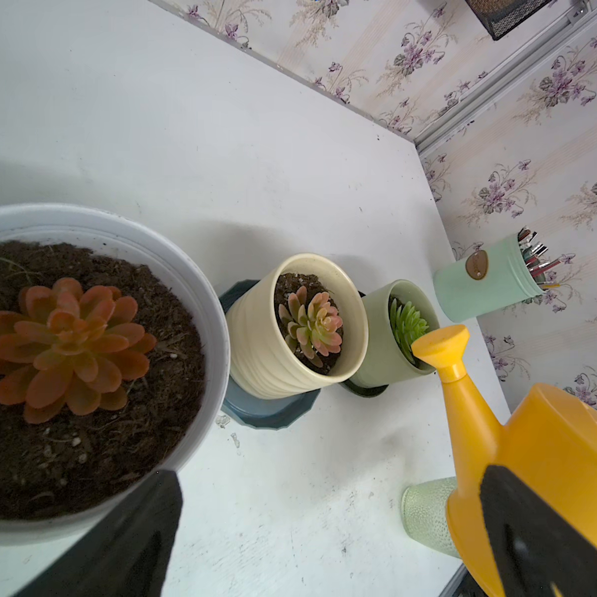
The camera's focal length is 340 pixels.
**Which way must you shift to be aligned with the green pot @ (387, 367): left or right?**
right

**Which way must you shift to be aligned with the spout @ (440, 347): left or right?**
right

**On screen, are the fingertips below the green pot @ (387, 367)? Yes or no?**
Yes

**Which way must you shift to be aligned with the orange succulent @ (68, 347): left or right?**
left

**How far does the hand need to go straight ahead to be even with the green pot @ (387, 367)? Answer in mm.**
218

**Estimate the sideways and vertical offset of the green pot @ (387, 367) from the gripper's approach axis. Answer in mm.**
right by 56, down by 134

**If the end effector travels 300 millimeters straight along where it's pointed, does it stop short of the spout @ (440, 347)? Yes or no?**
No

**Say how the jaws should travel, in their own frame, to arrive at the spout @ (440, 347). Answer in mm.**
right by 75, down by 49, forward by 132

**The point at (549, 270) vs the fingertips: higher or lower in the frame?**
Higher

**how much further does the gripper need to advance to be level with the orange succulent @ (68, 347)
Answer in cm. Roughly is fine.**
6

